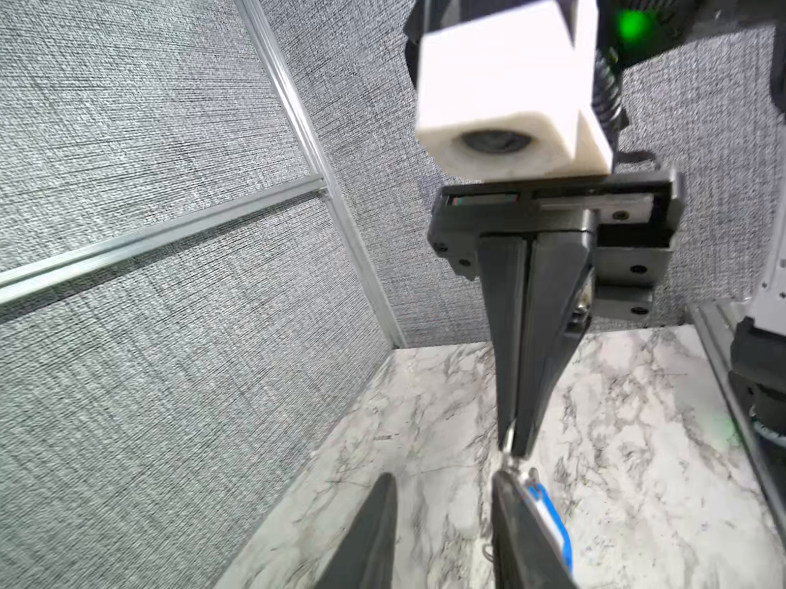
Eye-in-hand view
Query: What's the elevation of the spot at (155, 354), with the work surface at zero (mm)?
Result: Around 314 mm
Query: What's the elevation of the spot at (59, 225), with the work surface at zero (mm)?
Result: Around 511 mm
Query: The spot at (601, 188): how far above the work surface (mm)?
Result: Around 389 mm
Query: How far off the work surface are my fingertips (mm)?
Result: Around 344 mm
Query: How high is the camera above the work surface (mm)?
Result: Around 423 mm
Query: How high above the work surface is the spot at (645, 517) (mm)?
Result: Around 0 mm
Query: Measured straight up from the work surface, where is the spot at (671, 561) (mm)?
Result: Around 0 mm
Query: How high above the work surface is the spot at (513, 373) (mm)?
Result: Around 344 mm
